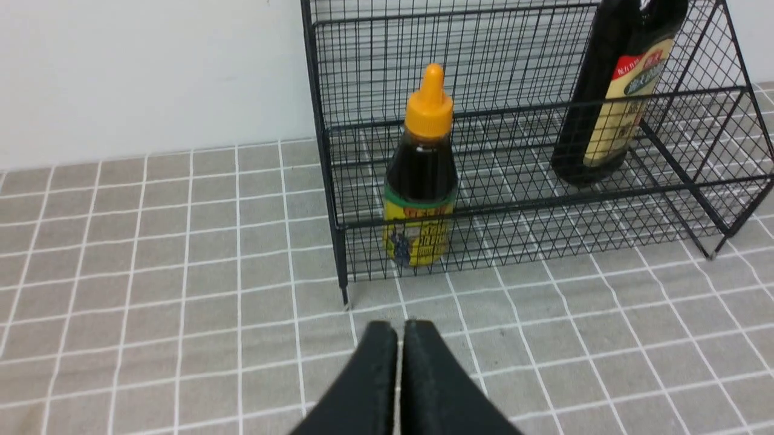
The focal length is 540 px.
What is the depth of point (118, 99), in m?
0.544
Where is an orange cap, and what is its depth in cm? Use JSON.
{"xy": [431, 106], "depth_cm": 35.4}
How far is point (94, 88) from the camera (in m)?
0.528
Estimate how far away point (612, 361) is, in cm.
45.6
